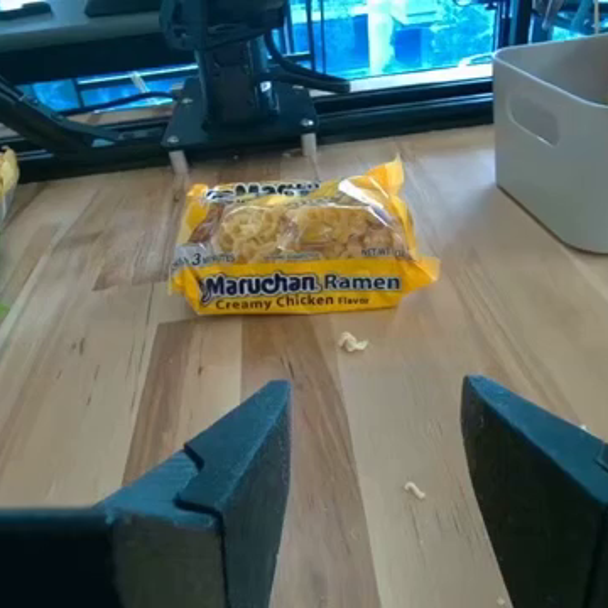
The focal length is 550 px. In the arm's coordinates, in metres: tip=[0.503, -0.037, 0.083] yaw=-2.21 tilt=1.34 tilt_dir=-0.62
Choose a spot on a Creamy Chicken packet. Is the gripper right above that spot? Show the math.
Creamy Chicken packet: pixel (306, 254)
Spot straight below the gripper: below the image
Offset right in the image: about -0.026 m
Offset up in the image: about 0.151 m
Image right, in the arm's axes = (cos(yaw), sin(yaw)) = (cos(-2.21), sin(-2.21)) = (-0.597, -0.803)
Image up, in the arm's axes = (-sin(yaw), cos(yaw)) = (0.803, -0.597)
Move = offset right * image right + offset up * image up = -0.026 * (-0.597, -0.803) + 0.151 * (0.803, -0.597) = (0.137, -0.069) m
Goal = tip + move = (0.503, -0.037) + (0.137, -0.069) = (0.640, -0.106) m
Distance to move = sqrt(0.137^2 + (-0.069)^2) = 0.153 m
Lined up (within 0.02 m)? 0.153 >= 0.02, so no
